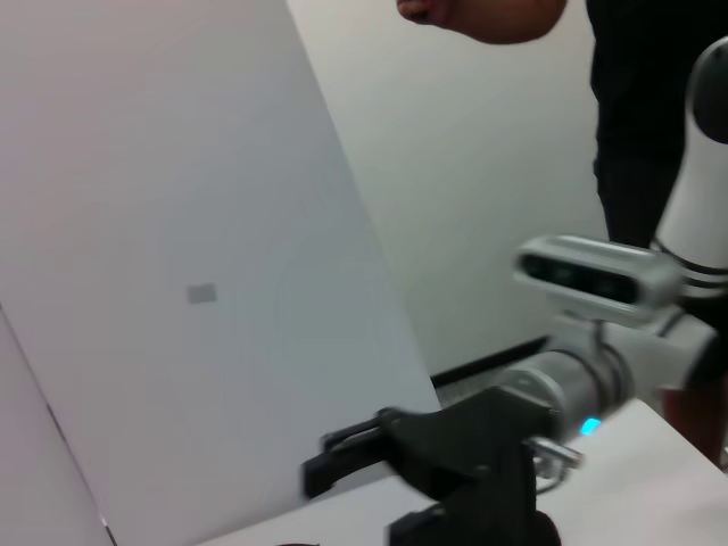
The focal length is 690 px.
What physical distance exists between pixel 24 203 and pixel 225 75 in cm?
24.6

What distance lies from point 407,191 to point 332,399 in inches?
45.18

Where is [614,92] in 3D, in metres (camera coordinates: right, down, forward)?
(0.394, -0.280, 1.066)

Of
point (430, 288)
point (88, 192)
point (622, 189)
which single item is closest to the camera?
point (88, 192)

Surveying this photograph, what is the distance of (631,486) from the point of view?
26.29 inches

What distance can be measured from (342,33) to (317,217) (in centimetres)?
112.3

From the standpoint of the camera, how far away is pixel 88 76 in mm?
713

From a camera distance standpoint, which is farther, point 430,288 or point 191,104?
point 430,288

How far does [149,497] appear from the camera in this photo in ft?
2.58

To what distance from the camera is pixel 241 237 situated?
76.5 cm

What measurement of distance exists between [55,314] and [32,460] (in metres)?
0.15

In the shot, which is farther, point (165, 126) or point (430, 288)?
point (430, 288)

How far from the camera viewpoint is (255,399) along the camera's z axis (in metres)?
0.79

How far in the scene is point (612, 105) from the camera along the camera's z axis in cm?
108.0

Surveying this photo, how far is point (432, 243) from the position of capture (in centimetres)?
192.1

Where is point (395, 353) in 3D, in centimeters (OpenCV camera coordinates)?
(4.5, 9.0, 80.6)

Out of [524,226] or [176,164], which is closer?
[176,164]

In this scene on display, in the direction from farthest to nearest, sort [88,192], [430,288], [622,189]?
[430,288]
[622,189]
[88,192]

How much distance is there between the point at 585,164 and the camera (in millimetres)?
1947

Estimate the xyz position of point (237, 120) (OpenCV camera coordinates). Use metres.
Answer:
(-0.128, -0.168, 0.746)

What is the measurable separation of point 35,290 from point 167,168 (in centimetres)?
18.8

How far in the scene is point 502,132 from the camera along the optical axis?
1.89m

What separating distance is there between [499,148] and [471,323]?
0.50 meters
